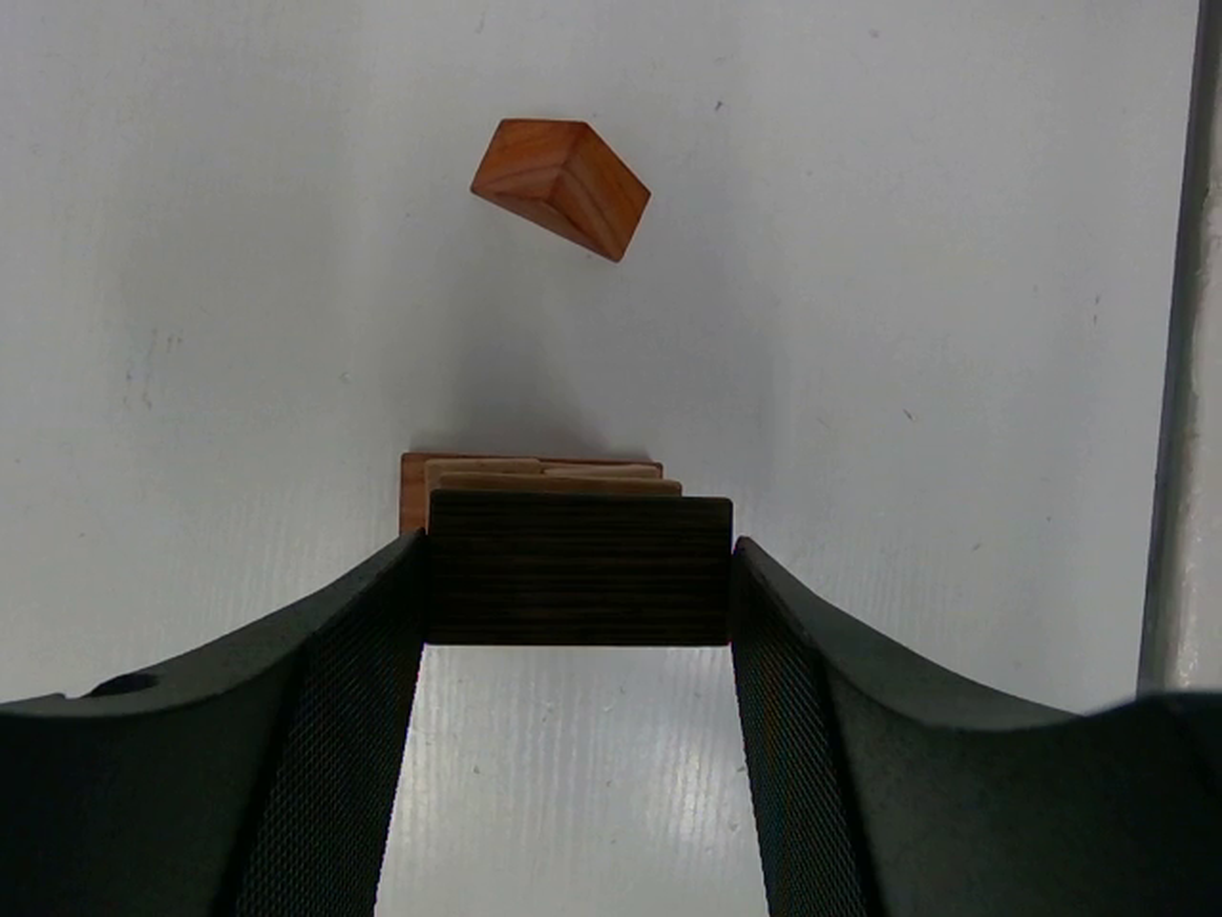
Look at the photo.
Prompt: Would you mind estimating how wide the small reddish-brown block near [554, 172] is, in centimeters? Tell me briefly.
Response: About 3.4cm.

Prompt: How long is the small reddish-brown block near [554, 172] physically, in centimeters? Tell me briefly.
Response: Around 5.8cm long.

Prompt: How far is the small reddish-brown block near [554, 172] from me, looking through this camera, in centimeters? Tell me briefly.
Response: Roughly 24.1cm from the viewpoint.

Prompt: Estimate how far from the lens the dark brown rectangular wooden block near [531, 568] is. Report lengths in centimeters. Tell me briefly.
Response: Maybe 14.2cm.

